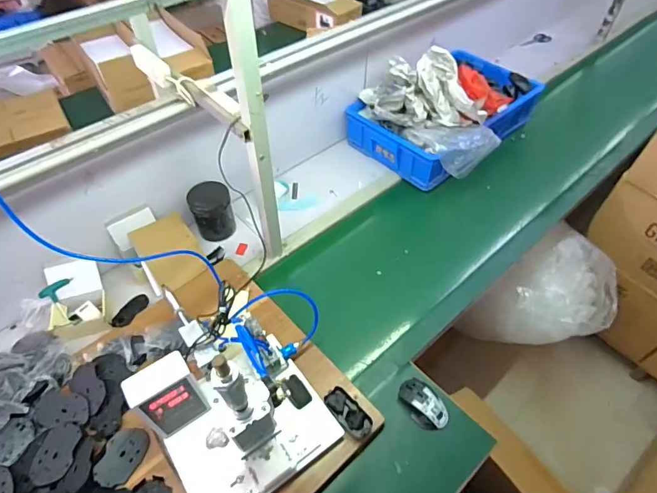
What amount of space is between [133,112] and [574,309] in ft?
4.517

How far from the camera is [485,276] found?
1.128m

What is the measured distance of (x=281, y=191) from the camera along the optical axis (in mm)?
1321

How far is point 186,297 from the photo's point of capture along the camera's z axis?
41.43 inches

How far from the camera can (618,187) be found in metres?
1.384

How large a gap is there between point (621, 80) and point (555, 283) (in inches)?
54.66

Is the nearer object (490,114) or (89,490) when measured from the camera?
(89,490)

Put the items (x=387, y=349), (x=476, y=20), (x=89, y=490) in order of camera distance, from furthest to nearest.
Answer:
(x=476, y=20) > (x=387, y=349) > (x=89, y=490)

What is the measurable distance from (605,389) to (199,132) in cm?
181.3

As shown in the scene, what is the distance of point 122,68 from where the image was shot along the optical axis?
1.571 m

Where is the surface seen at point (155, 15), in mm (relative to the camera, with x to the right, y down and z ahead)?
(-773, -1030, 1849)

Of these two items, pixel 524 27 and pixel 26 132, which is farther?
pixel 524 27

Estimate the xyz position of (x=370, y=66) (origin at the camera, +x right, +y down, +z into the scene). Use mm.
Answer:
(142, -614, 1420)

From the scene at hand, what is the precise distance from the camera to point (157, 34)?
1872mm

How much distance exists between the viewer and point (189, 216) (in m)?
1.208

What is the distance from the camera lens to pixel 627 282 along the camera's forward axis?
4.962 feet

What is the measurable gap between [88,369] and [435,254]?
3.025 feet

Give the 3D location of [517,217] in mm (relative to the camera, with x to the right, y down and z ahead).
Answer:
(572, -88, 1262)

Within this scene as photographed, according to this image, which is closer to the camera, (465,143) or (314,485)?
(314,485)

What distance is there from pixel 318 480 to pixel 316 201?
0.810 m

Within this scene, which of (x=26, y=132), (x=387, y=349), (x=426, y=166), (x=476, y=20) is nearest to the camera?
(x=387, y=349)

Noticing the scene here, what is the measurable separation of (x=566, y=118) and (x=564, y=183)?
1.054 m

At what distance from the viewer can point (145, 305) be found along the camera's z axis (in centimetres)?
107.6
